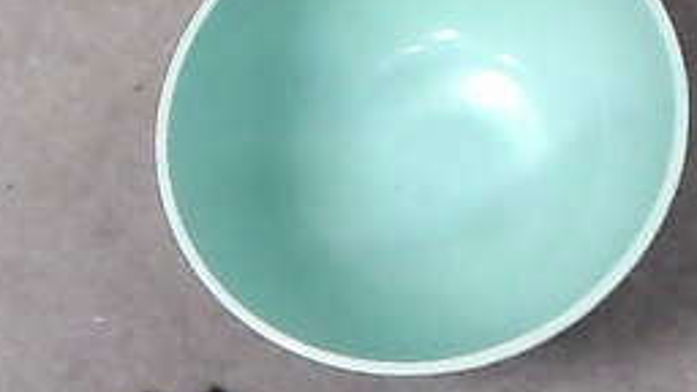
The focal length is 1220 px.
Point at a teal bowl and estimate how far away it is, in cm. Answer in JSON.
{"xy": [423, 121], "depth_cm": 33.6}
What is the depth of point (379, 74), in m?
0.338
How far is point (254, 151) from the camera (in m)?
0.327
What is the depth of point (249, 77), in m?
0.325
